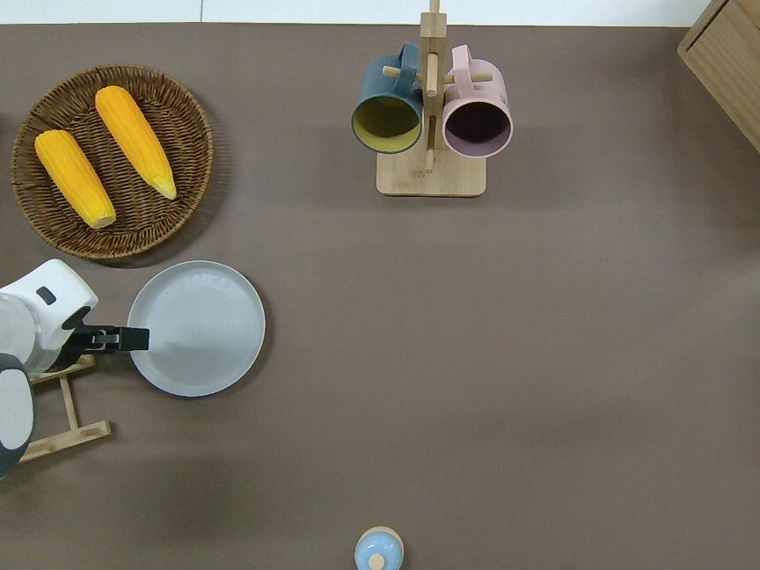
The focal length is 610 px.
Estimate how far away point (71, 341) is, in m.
0.67
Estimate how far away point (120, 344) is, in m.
0.71
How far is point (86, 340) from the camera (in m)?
0.70
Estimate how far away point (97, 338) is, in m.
0.72
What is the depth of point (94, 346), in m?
0.71
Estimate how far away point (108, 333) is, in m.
0.75
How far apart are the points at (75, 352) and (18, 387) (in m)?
0.14
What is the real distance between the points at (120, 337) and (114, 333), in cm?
0.7
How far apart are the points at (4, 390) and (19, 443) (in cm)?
5.2
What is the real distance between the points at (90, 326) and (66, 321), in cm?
11.7
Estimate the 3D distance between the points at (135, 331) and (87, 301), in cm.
11.9
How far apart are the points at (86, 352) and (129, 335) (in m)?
0.05
